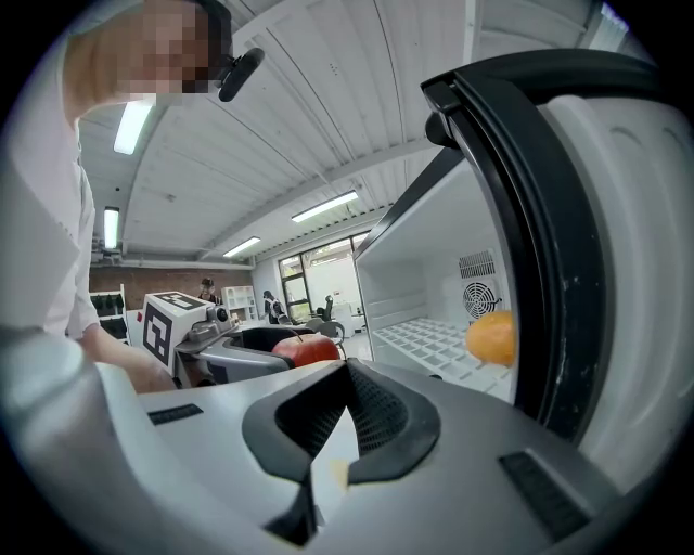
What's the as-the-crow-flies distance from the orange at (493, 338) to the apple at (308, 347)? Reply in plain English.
A string stretched from the orange at (493, 338) to the apple at (308, 347) would measure 19.4 cm.
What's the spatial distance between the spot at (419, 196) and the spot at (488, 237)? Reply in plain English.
The distance separating the spot at (419, 196) and the spot at (488, 237) is roughly 22.0 cm.
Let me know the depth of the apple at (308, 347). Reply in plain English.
The camera sees the apple at (308, 347) at a depth of 15.4 cm.
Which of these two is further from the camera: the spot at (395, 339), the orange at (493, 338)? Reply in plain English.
Measured from the camera, the farther of the spot at (395, 339) and the orange at (493, 338) is the spot at (395, 339).
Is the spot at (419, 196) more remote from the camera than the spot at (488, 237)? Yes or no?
No
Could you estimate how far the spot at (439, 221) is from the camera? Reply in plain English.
The z-distance from the camera to the spot at (439, 221) is 18.7 cm.
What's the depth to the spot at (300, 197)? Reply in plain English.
The camera depth at the spot at (300, 197) is 233.3 cm.
